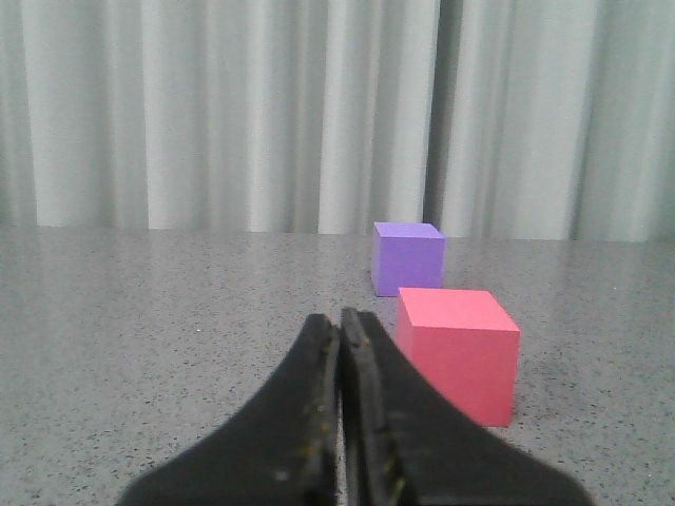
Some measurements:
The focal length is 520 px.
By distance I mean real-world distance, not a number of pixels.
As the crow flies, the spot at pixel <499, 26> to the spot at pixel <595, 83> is 15.4 cm.
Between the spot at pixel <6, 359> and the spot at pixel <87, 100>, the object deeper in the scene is the spot at pixel <87, 100>.
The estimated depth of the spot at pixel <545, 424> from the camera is 30.1 cm.
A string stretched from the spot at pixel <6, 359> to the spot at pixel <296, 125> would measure 45.4 cm.
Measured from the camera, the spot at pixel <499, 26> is 68.8 cm away.
